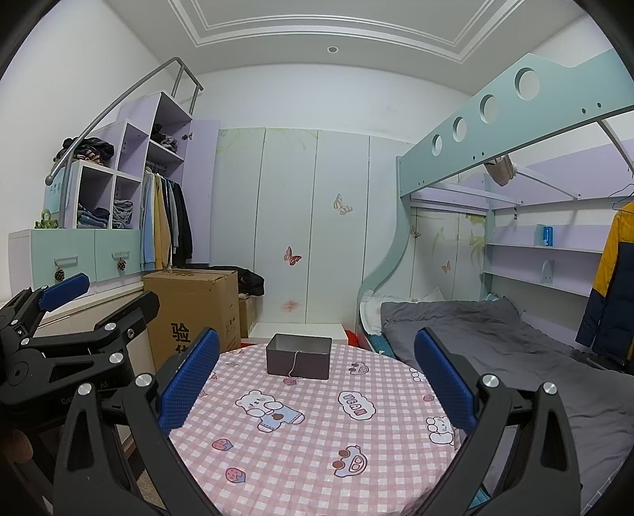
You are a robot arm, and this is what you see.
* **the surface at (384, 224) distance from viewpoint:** 174 centimetres
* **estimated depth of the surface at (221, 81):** 163 centimetres
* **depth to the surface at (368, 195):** 173 centimetres
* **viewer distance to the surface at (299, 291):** 176 centimetres
